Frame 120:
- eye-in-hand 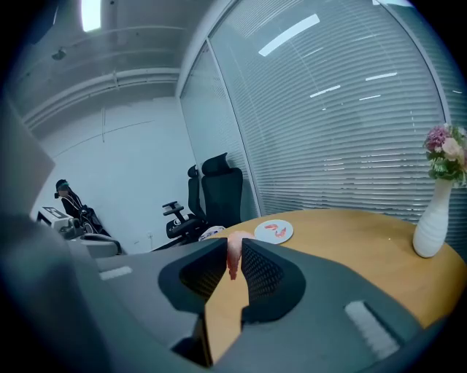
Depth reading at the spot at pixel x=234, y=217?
0.87 m
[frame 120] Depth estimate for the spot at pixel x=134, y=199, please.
1.28 m
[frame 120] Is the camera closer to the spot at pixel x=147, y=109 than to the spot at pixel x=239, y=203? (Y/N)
N
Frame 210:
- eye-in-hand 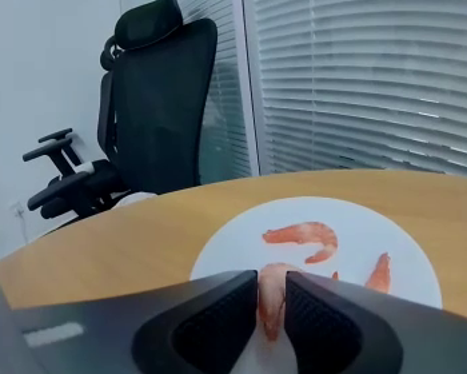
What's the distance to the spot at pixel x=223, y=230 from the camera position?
0.16 m
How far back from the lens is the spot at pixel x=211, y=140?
0.71 m
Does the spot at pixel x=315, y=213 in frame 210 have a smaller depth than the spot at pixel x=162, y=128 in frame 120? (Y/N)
Y
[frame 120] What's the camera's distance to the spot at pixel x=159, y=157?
1.46 m
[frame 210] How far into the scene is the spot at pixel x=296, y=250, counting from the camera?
0.13 m
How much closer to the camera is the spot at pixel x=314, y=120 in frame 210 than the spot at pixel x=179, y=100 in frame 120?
1.03 m
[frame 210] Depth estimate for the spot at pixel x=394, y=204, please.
0.16 m
